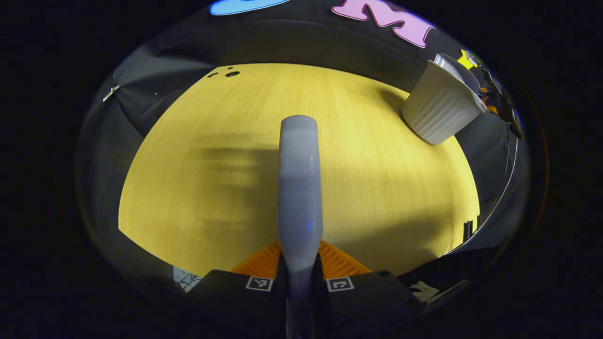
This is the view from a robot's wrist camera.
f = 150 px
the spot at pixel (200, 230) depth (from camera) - 153 mm.
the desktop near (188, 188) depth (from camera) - 178 mm.
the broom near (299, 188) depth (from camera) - 108 mm.
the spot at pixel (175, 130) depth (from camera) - 227 mm.
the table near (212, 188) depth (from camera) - 184 mm.
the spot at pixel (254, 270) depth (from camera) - 79 mm.
